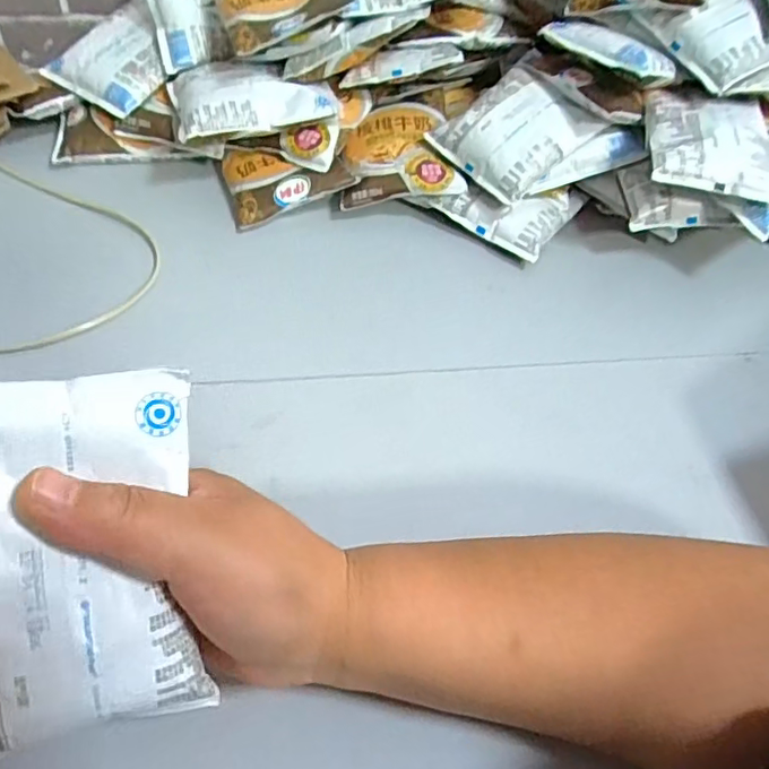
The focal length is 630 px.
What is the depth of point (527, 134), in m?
0.48
